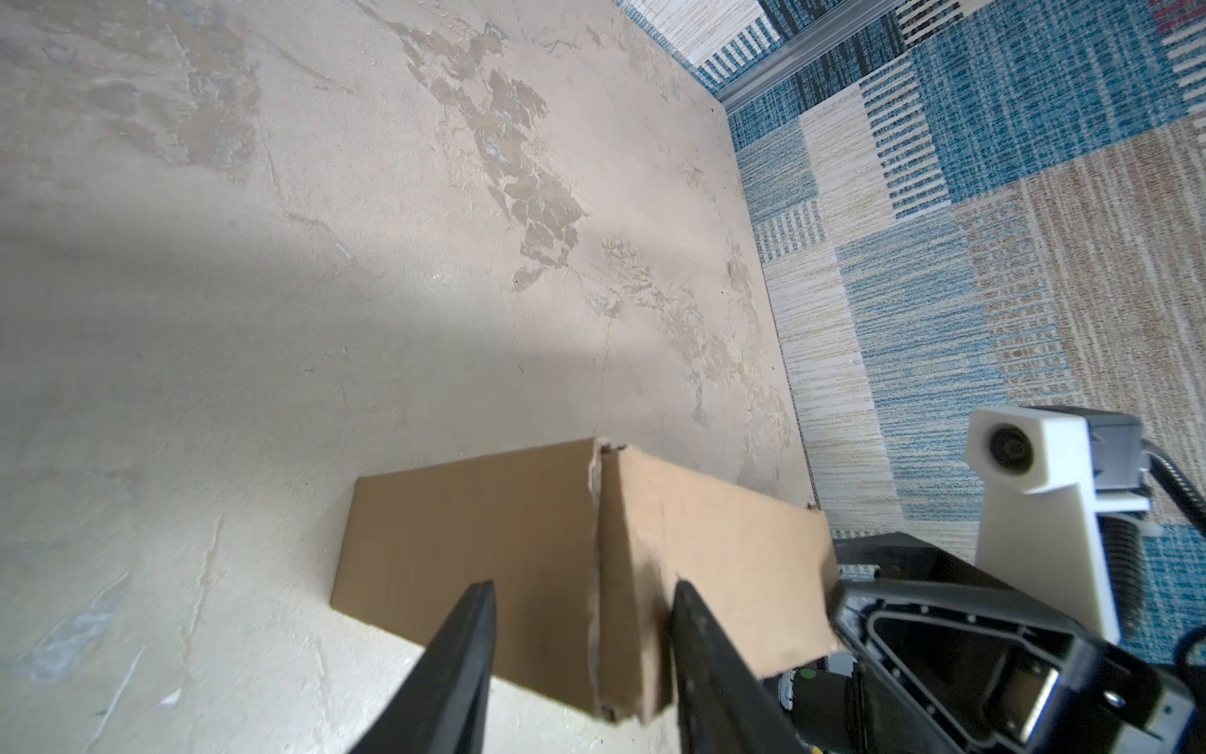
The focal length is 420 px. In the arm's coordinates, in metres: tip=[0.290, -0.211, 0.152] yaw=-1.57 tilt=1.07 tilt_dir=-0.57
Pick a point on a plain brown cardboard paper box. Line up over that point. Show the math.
Plain brown cardboard paper box: pixel (584, 522)
Where the gripper would land: (575, 608)
Error right in the image: about -0.004 m
Error up in the image: about 0.017 m
Image right, in the arm's axes = (cos(yaw), sin(yaw)) = (cos(-1.57), sin(-1.57)) = (0.001, -1.000)
Image up, in the arm's axes = (-sin(yaw), cos(yaw)) = (1.000, 0.001)
Move = error right * image right + error up * image up = -0.004 * (0.001, -1.000) + 0.017 * (1.000, 0.001) = (0.017, 0.004) m
Goal = tip + move = (0.290, -0.211) + (0.017, 0.004) = (0.307, -0.207) m
Length of the move = sqrt(0.017^2 + 0.004^2) = 0.017 m
Lined up before moving (within 0.02 m)? 0.017 < 0.02, so yes
